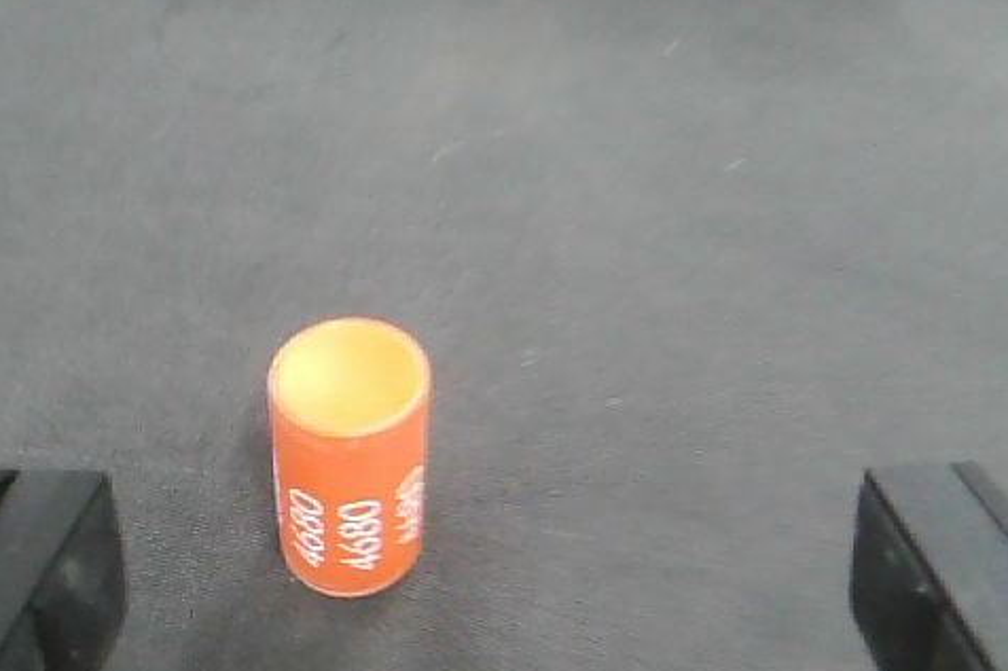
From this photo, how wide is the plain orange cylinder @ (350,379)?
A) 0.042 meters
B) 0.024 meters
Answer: A)
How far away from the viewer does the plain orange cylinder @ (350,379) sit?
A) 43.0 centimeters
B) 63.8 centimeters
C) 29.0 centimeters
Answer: C)
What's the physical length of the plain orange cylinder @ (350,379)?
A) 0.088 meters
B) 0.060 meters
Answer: A)
